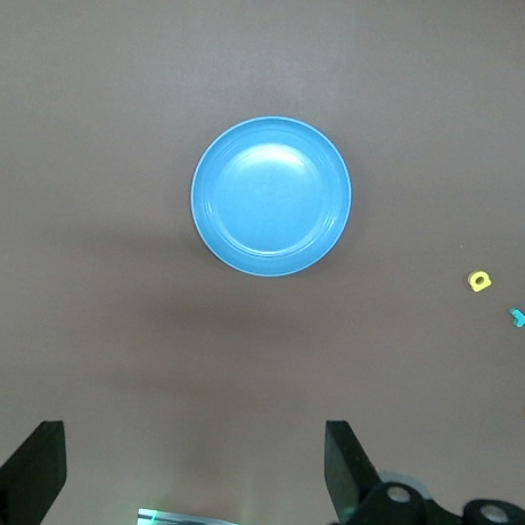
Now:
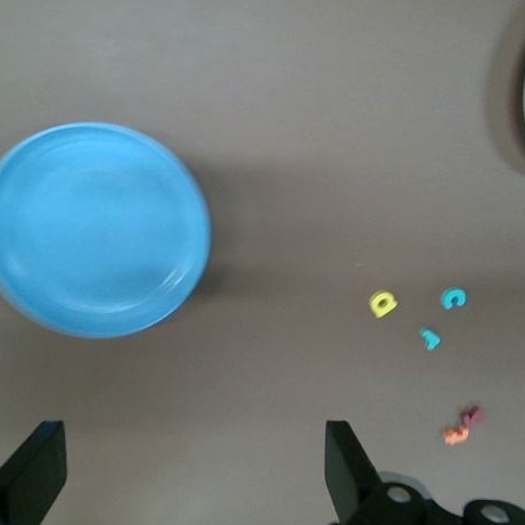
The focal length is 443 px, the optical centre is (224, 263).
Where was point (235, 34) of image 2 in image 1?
[384, 63]
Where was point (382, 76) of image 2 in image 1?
[492, 99]
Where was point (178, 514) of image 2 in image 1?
[287, 446]
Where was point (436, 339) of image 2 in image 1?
[524, 319]
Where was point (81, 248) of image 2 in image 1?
[253, 209]
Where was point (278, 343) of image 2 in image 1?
[389, 304]
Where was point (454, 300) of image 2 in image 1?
out of view
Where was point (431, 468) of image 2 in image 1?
[513, 443]
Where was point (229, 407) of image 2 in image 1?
[343, 354]
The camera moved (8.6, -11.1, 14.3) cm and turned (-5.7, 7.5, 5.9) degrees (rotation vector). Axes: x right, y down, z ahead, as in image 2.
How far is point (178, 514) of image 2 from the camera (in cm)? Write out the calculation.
In image 1: (287, 446)
Lens distortion: small
Without the rotation = (287, 446) rotated by (5.7, -7.5, -5.9) degrees = (243, 390)
Parallax in y = 390 - 514 = -124 px
Pixels from centre = 390 - 263 = 127 px
Depth = (focal length * move down - pixels from centre * move ahead) / parallax = (443 * (-11.1) - 127 * 14.3) / (-124) = (-4917.3 - 1816.1) / (-124) = -6733.4 / (-124) = 54.3 cm
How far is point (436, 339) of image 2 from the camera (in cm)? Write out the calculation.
In image 1: (524, 319)
Lens distortion: small
Without the rotation = (524, 319) rotated by (5.7, -7.5, -5.9) degrees = (447, 246)
Parallax in y = 246 - 339 = -93 px
Pixels from centre = 246 - 263 = -17 px
Depth = (focal length * move down - pixels from centre * move ahead) / parallax = (443 * (-11.1) - (-17) * 14.3) / (-93) = (-4917.3 - (-243.1)) / (-93) = -4674.2 / (-93) = 50.3 cm
